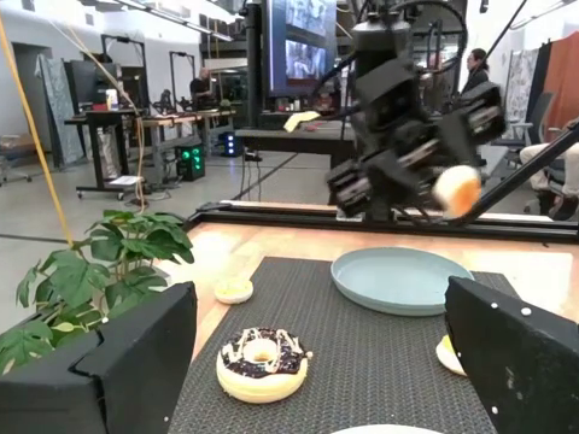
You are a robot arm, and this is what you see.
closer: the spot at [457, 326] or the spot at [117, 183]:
The spot at [457, 326]
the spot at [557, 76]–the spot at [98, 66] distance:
4.5 m
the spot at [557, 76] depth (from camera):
3.7 m
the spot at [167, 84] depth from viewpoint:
5.0 m
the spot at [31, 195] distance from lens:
4.4 m
